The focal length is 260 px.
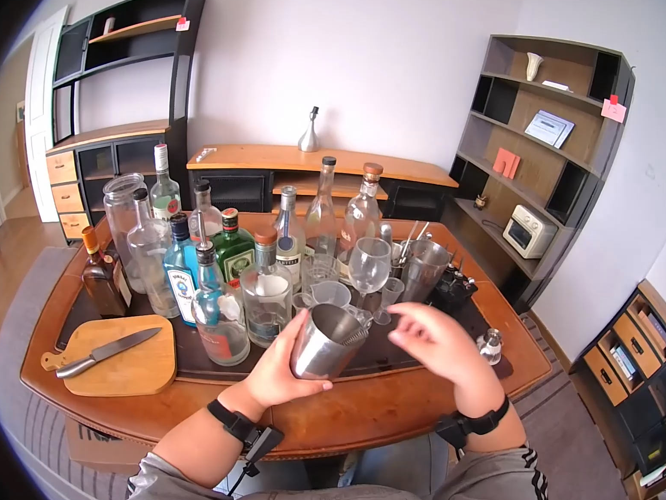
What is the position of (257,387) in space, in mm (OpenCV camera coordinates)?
(-106, 185, 315)

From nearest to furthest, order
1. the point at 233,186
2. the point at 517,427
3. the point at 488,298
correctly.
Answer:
the point at 517,427
the point at 488,298
the point at 233,186

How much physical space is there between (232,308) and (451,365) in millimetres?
349

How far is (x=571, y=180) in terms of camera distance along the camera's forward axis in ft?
3.851

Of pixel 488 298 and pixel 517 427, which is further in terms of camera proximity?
pixel 488 298

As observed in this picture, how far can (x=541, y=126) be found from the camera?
126.2 centimetres

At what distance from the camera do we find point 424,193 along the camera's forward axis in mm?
1760

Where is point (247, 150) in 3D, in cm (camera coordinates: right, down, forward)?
(-54.6, -61.1, 149.8)

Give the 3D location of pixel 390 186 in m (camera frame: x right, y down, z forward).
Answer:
(0.371, -0.420, 1.669)

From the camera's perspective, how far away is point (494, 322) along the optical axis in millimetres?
591

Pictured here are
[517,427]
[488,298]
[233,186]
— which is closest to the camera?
[517,427]

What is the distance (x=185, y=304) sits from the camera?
43.1 cm

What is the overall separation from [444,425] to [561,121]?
1914 millimetres

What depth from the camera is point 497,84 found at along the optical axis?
140.9cm

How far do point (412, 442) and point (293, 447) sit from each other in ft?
1.009

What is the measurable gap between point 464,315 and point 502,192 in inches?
67.16

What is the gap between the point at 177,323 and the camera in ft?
1.562

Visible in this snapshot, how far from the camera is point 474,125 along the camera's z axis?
173.0 cm

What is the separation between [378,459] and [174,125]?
183.4 centimetres

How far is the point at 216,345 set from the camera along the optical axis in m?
0.382

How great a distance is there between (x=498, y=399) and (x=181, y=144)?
1.915m

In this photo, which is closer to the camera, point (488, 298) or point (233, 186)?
point (488, 298)
